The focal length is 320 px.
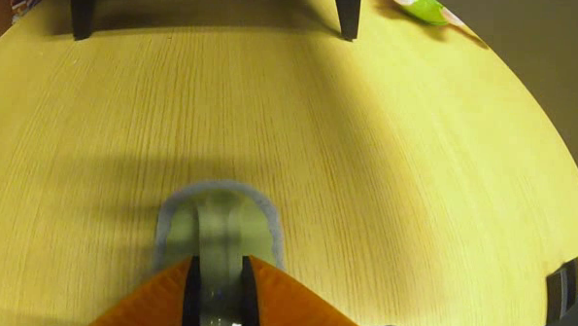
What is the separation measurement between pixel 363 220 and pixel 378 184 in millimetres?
37

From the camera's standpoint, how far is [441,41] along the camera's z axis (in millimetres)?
421

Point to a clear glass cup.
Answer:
(221,229)

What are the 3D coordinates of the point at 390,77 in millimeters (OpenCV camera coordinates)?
(116, -104, 330)

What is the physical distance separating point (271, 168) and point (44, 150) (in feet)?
0.595

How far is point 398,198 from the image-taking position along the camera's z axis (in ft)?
0.781

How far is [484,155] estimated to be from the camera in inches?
11.26

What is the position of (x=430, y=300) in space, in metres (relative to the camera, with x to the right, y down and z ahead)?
(0.106, 0.111, 0.191)

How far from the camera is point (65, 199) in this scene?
0.181 meters

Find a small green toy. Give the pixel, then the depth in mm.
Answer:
(417,2), 408 mm

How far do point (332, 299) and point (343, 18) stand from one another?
1.104 ft

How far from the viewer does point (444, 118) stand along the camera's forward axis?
1.006 ft

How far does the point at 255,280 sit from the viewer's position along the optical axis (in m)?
0.127

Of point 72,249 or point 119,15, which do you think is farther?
point 119,15

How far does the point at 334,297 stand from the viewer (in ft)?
0.609

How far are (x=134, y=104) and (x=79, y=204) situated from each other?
0.111 meters

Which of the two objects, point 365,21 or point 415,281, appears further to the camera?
point 365,21

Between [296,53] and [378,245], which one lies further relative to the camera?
[296,53]

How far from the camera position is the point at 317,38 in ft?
1.146
